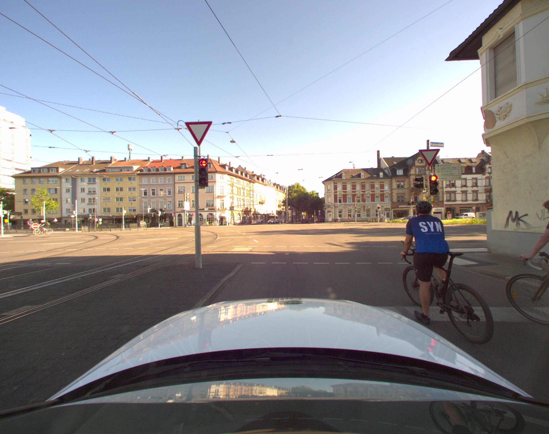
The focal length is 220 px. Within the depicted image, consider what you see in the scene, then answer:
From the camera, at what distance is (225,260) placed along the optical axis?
24.3ft

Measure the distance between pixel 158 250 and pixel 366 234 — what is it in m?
14.1

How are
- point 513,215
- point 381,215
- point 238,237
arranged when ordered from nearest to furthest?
point 513,215 < point 238,237 < point 381,215

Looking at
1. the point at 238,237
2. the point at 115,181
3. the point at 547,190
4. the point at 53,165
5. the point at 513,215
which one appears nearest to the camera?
the point at 547,190

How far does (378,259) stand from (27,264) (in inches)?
480

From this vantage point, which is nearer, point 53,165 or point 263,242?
point 263,242

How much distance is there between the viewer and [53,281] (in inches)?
212

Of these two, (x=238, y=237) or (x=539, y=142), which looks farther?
(x=238, y=237)

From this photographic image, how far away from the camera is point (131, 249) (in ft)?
35.6

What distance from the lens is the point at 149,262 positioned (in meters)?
7.42

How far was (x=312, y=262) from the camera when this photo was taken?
704cm

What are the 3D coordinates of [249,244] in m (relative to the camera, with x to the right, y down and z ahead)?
(-1.30, 1.44, 11.36)

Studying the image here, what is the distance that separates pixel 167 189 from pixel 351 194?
49546mm

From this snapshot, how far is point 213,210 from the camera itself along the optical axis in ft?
192

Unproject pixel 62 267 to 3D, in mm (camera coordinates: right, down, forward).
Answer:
(-6644, 1559, 7028)

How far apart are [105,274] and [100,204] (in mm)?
69292

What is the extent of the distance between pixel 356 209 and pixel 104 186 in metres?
68.2

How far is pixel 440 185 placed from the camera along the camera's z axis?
182 ft

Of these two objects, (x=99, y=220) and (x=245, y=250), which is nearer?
(x=245, y=250)

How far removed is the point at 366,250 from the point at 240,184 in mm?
61245

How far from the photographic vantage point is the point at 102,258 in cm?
861

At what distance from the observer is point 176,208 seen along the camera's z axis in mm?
59257

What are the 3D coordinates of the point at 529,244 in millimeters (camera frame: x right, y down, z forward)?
(3514, 374, 2841)
